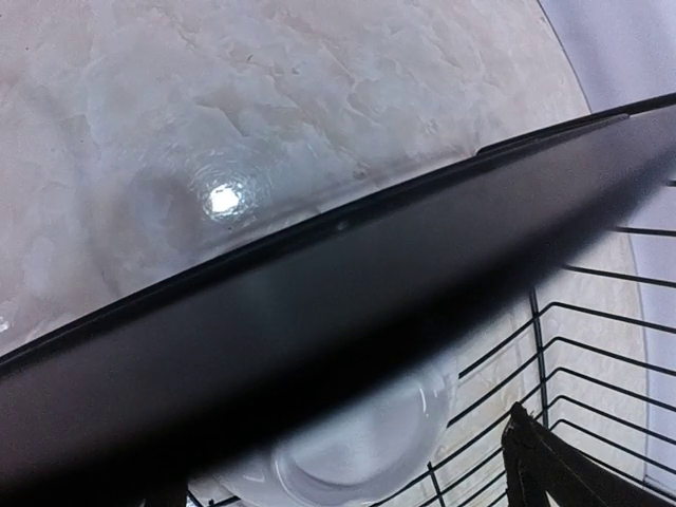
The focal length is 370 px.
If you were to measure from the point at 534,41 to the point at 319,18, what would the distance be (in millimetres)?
168

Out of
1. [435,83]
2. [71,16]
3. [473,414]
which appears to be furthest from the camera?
[473,414]

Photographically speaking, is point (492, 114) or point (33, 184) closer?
point (33, 184)

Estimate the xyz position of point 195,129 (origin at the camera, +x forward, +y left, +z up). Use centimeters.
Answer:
(14.5, 6.1, 5.3)

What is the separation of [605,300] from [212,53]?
1.151 ft

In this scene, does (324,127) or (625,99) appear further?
(625,99)

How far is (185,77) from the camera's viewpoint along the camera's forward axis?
0.140 meters

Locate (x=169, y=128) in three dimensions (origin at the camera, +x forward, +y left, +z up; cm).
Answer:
(14.1, 7.2, 5.3)

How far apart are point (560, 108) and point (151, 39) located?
0.873 ft

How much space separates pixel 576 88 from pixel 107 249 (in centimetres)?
33.3

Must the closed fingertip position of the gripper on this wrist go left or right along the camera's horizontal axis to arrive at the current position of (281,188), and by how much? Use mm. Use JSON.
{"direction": "left", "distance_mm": 27}

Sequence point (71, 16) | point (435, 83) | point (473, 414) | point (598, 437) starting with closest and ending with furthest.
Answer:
point (71, 16), point (435, 83), point (473, 414), point (598, 437)

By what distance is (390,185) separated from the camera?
182 millimetres

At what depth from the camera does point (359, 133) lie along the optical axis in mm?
173

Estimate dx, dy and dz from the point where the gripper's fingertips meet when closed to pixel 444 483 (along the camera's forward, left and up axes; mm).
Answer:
(130, -73, -112)

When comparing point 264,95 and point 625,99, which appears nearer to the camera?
point 264,95

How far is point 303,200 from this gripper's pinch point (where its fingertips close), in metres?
0.105

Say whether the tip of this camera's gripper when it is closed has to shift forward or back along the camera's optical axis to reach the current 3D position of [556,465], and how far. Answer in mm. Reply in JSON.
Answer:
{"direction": "back", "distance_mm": 30}

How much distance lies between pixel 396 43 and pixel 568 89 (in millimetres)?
160

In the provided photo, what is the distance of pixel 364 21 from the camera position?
6.59 inches

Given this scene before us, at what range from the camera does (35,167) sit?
11.9cm

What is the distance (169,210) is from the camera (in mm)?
145

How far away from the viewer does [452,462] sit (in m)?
0.223

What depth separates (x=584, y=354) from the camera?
0.272 metres

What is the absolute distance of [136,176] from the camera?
13.8cm

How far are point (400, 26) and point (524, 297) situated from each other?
0.606 ft

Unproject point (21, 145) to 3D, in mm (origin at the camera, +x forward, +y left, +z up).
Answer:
(115, 137, 47)
